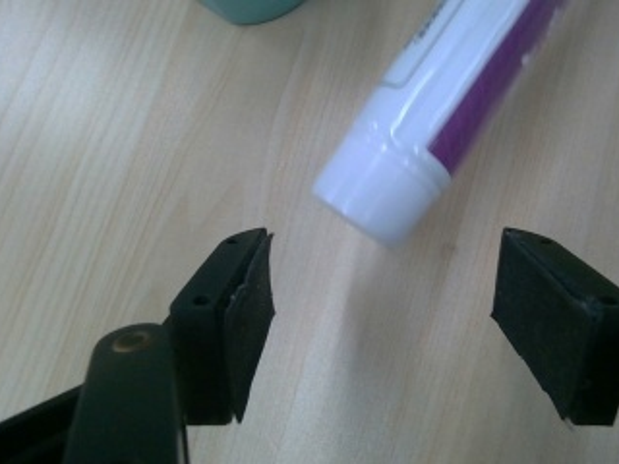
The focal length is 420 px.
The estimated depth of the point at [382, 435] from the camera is 15cm.
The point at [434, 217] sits 15cm from the camera.
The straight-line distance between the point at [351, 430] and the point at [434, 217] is 8cm.
